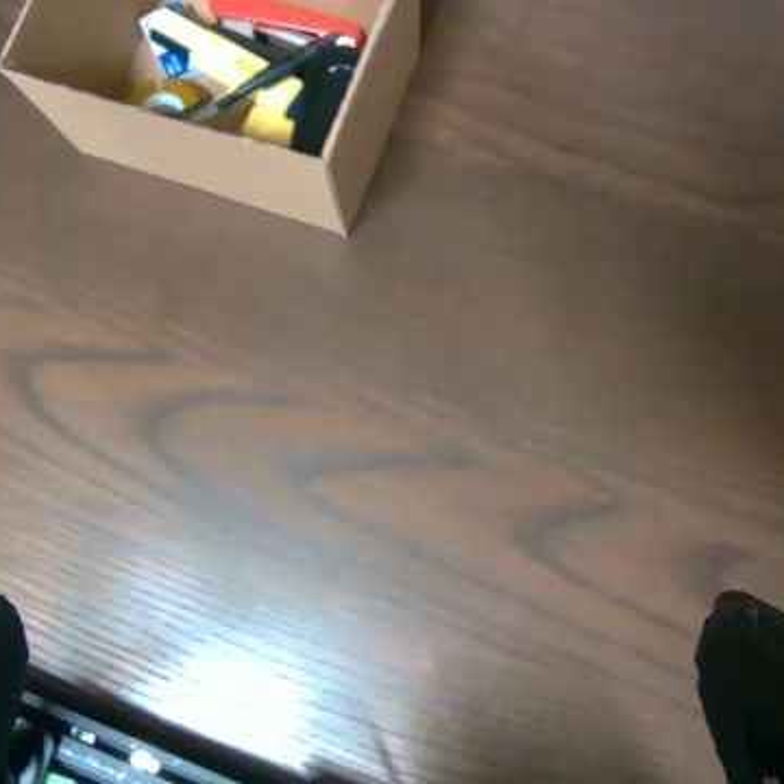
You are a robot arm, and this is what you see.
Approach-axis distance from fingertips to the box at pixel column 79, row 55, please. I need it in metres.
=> The box at pixel column 79, row 55 is 0.401 m ahead.
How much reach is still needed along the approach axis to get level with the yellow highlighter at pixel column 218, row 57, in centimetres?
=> 40.9 cm along the approach axis.
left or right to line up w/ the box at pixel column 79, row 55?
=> For the box at pixel column 79, row 55, it's left.
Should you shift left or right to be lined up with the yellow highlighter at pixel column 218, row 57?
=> Looks like left.
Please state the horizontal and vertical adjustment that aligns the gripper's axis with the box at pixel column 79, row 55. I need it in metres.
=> To line the gripper up with the box at pixel column 79, row 55 in its own frame, it should move 0.168 m to the left and 0.079 m up.
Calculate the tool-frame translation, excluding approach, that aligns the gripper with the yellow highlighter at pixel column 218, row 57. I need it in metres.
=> The gripper should go 0.085 m to the left and 0.077 m up.
